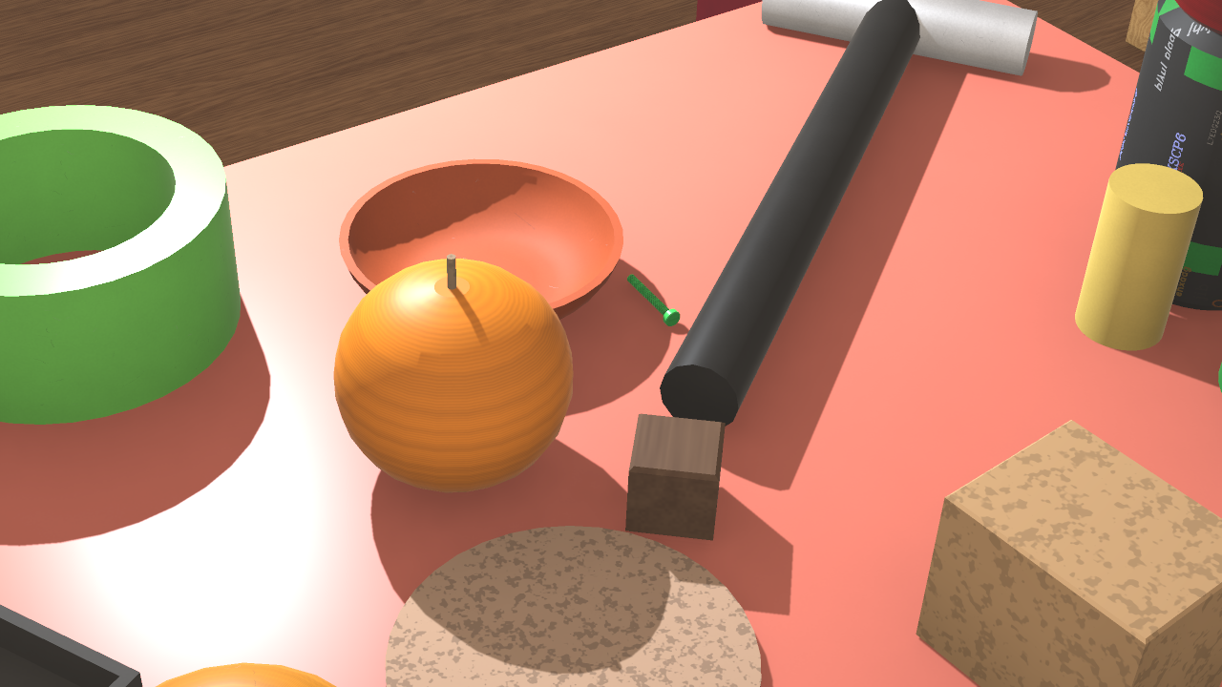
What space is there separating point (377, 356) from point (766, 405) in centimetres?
13.3

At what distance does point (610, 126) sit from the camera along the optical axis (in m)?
0.667

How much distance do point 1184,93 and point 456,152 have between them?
0.261 metres

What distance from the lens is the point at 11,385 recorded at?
51.0cm

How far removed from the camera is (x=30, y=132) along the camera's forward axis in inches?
22.00

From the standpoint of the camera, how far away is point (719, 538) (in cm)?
49.1

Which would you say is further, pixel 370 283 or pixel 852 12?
pixel 852 12

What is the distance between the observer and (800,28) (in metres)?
0.725

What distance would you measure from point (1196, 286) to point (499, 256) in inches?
9.19

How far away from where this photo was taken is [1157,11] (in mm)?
552

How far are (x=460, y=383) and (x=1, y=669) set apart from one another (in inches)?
5.42

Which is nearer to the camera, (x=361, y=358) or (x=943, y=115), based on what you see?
(x=361, y=358)

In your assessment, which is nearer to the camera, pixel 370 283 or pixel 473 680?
pixel 473 680

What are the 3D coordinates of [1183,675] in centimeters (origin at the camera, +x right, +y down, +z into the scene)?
(14.1, 8.2, 42.6)

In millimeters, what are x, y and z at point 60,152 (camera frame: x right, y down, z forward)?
(-180, -63, 566)

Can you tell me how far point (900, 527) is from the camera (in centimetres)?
49.7

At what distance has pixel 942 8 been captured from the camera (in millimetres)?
702

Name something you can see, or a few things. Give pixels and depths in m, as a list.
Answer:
- bolt [655, 301]: 0.572 m
- bowl [487, 226]: 0.600 m
